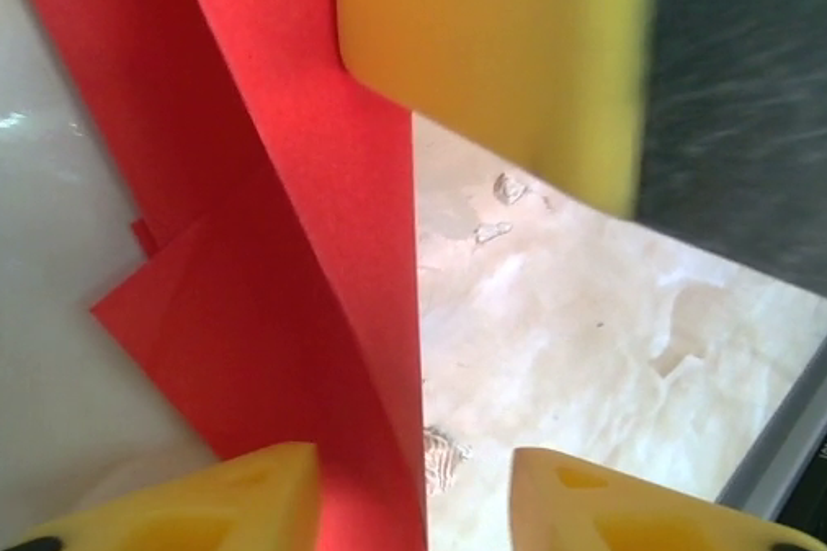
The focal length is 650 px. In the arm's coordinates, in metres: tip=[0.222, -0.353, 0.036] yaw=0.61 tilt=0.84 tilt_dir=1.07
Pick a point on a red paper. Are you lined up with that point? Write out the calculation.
Red paper: at (270, 318)
Going straight down, the gripper lands at: (389, 462)
Gap right in the picture ≈ -0.013 m
Gap up in the picture ≈ 0.023 m
Picture right, in the arm's axes = (cos(yaw), sin(yaw)) = (cos(0.61), sin(0.61)) = (0.820, 0.573)
Picture up, in the arm's axes = (-sin(yaw), cos(yaw)) = (-0.573, 0.820)
Move = gap right * picture right + gap up * picture up = -0.013 * (0.820, 0.573) + 0.023 * (-0.573, 0.820) = (-0.024, 0.011) m
New position = tip + move = (0.222, -0.353) + (-0.024, 0.011) = (0.198, -0.342) m
Length of the move = sqrt((-0.024)^2 + 0.011^2) = 0.026 m
Lined up (within 0.02 m)? 0.026 >= 0.02, so no
